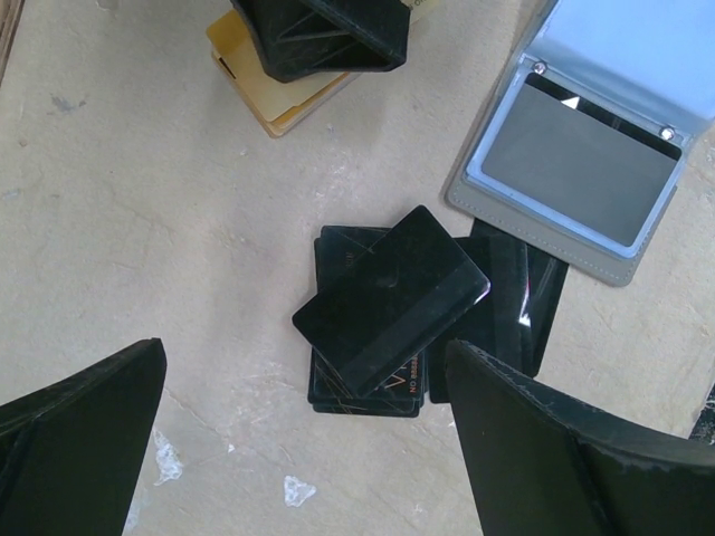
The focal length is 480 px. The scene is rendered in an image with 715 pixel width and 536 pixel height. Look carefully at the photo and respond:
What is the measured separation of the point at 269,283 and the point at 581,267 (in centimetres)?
15.8

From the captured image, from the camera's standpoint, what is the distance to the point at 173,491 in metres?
0.246

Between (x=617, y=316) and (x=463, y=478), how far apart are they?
117 mm

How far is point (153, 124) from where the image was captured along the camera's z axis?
23.7cm

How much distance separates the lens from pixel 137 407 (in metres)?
0.121

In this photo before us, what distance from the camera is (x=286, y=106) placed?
0.750 feet

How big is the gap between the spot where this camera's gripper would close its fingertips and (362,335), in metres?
0.091

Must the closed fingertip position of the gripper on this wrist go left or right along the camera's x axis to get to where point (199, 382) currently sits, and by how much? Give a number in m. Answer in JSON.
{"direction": "left", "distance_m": 0.065}

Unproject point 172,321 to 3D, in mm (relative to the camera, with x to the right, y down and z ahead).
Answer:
(-96, 27, 242)

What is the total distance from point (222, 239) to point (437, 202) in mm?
111

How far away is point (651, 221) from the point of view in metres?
0.245

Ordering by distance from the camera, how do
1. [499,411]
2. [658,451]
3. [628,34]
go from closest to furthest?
[658,451]
[499,411]
[628,34]

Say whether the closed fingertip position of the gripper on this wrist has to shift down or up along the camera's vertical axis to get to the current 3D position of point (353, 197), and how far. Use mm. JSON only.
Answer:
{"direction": "up", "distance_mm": 62}

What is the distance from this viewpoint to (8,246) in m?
0.235

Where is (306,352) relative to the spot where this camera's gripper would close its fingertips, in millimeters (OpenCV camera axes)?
(-9, 18, 100)

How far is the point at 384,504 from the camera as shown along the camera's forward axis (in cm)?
25.4

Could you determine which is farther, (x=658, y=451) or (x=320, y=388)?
(x=320, y=388)

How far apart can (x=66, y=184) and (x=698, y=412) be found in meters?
0.351

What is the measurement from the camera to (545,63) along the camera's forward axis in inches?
9.28

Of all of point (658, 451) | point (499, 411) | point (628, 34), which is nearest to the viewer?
point (658, 451)

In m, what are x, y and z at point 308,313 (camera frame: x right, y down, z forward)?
(-0.024, 0.022, 0.234)

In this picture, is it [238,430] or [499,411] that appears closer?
[499,411]

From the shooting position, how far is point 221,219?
0.241 metres

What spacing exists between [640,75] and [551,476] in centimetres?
22.1

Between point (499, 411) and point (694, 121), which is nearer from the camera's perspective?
point (499, 411)

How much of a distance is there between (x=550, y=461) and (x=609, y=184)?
0.646ft

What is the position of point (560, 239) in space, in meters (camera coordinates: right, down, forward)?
(0.101, -0.014, 0.246)
